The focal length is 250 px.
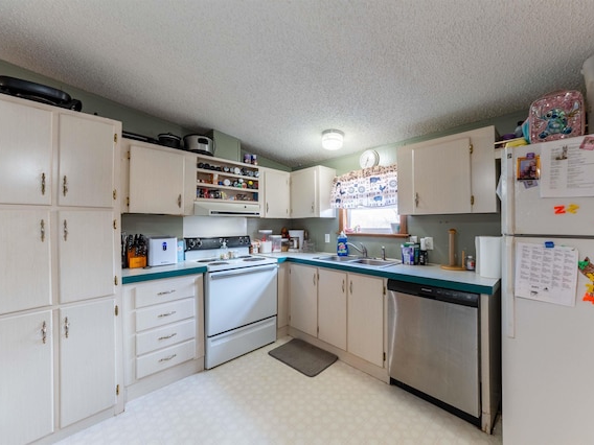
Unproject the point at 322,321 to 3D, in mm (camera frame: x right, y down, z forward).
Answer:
(274, 1037, 2600)

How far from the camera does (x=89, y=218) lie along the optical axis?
1.74m

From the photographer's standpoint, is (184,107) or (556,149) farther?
(184,107)

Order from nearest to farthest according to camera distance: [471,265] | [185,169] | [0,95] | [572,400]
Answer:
[572,400] → [0,95] → [471,265] → [185,169]

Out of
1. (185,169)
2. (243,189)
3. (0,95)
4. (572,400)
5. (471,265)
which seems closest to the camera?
(572,400)

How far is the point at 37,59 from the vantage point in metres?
1.85

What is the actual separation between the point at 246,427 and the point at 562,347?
187 cm

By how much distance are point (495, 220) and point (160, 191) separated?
10.00 ft

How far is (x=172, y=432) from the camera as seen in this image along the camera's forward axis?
64.4 inches

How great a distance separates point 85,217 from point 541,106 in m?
2.90

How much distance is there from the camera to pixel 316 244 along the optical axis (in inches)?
142

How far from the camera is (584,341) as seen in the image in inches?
45.4

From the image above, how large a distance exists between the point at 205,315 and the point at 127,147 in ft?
5.49

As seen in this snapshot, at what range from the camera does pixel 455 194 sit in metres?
2.07

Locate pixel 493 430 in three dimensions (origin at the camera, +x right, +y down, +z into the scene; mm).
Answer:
(1281, 1359, 1583)

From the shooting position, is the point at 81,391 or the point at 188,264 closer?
the point at 81,391

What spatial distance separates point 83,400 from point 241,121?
262 cm

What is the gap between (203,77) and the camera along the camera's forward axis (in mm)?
2026

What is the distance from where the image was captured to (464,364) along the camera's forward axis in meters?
1.62

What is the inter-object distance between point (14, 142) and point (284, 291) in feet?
8.20

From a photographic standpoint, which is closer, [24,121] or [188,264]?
[24,121]

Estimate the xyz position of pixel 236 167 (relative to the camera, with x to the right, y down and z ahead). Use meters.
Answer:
(-0.73, -0.67, 3.04)

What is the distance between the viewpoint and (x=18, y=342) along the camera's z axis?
4.93ft
